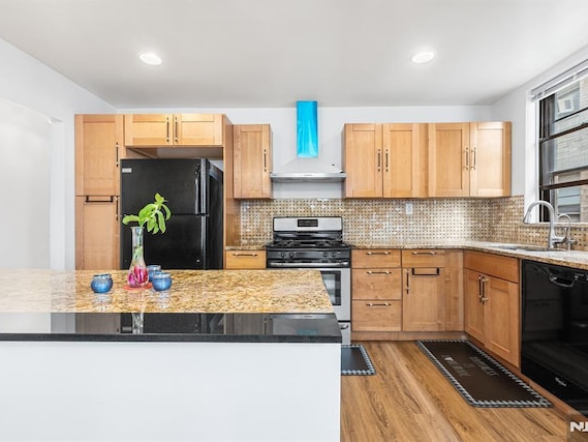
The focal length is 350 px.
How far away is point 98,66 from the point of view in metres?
2.87

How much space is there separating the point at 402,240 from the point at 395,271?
0.65m

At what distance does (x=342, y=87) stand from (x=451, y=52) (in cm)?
100

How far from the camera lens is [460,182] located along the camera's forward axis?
3505mm

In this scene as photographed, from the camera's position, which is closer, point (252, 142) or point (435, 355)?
point (435, 355)

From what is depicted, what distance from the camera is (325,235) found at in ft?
12.5

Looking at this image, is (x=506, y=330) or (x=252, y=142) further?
(x=252, y=142)

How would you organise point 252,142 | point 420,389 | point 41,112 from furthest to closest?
point 252,142 → point 41,112 → point 420,389

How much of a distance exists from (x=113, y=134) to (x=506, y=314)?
3731 mm

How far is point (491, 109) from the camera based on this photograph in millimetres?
3819

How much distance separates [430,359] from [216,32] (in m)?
2.97

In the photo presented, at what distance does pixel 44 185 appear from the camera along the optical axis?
3926 millimetres

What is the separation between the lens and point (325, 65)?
2807 millimetres

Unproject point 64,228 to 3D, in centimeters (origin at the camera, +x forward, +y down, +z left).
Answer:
(325, 7, 211)

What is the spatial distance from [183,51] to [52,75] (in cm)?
126

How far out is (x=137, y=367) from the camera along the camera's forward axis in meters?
0.97

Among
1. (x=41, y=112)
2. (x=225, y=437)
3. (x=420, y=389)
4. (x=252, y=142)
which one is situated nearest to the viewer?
(x=225, y=437)

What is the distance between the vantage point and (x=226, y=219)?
11.2 feet

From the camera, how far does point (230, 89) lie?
10.9 feet

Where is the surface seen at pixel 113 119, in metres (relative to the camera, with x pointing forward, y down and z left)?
(3.35, -0.97, 1.72)

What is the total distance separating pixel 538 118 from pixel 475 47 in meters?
1.24

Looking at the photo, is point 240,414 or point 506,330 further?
point 506,330

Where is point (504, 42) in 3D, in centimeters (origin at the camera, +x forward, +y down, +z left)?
(243, -127, -150)
